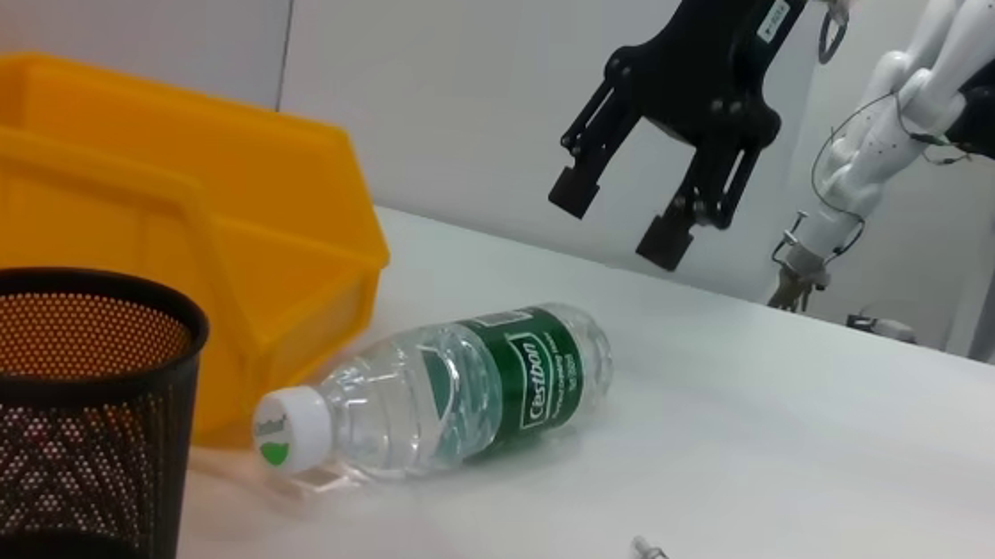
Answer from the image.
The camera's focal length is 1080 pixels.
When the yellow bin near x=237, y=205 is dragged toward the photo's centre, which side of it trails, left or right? Left
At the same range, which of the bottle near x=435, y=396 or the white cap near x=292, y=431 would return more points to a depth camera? The bottle
